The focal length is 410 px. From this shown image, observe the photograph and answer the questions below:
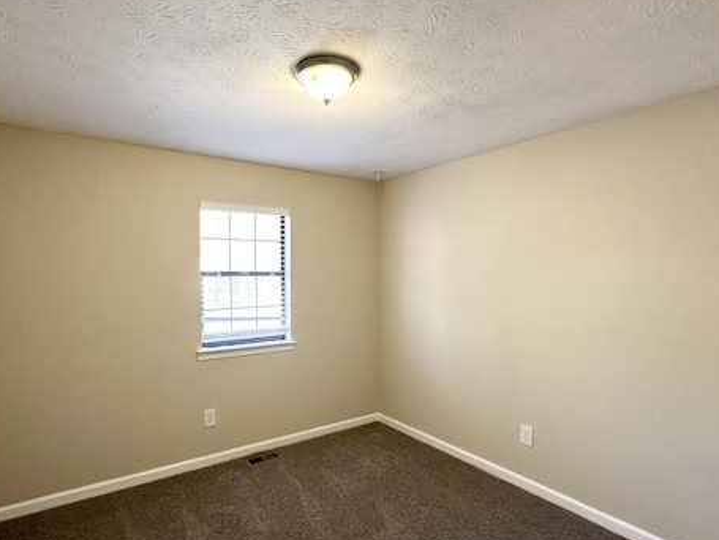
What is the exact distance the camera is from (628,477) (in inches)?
93.2

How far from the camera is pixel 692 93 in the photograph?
2.17 m

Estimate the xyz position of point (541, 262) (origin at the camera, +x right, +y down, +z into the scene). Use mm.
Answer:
(1184, -40, 2802)

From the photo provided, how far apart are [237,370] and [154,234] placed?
1219mm

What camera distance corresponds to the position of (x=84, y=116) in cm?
224

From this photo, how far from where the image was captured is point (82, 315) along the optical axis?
2.57 meters

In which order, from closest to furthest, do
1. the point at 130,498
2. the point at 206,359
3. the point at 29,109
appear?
1. the point at 29,109
2. the point at 130,498
3. the point at 206,359

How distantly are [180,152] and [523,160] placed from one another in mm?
2409

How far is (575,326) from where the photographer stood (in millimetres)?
2622

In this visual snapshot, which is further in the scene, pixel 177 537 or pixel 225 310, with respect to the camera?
pixel 225 310

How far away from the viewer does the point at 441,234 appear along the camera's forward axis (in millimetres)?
3460

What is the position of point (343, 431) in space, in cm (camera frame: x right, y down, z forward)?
(-16, 150, 375)

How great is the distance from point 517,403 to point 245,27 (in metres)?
2.75

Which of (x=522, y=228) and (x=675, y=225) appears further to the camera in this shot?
(x=522, y=228)

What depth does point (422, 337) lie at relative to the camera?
3.64 m

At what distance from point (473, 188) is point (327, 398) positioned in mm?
2191

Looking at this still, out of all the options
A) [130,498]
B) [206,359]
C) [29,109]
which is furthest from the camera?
[206,359]

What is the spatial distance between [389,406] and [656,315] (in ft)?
7.84

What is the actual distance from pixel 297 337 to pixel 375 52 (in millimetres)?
2431

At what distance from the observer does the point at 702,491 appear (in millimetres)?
2109

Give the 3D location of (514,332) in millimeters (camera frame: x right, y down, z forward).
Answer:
(1071, 444, 2951)

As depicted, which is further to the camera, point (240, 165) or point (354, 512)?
point (240, 165)

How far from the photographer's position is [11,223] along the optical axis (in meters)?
2.33
